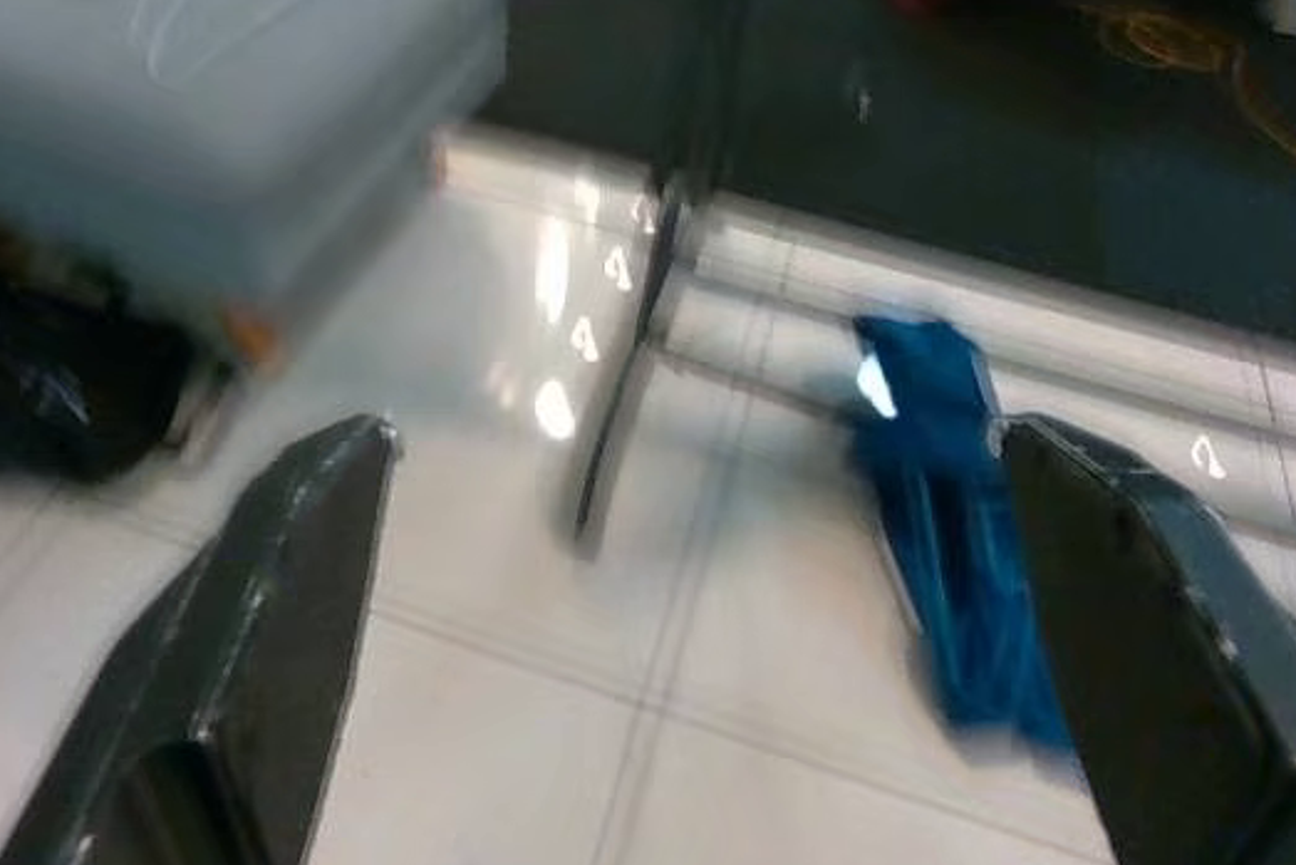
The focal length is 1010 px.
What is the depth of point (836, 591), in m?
0.92
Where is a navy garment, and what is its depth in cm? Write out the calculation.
Position in the image: (920, 434)
Edge pixels: (896, 319), (991, 725)
Size in the image = sqrt((991 - 896)^2 + (725 - 319)^2) = 417 px
Physical size: about 35.6 cm
Distance = focal length * physical size / size in the image = 1010 * 35.6 / 417 = 86.2 cm
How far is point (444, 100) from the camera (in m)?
1.04
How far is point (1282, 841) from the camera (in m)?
0.07
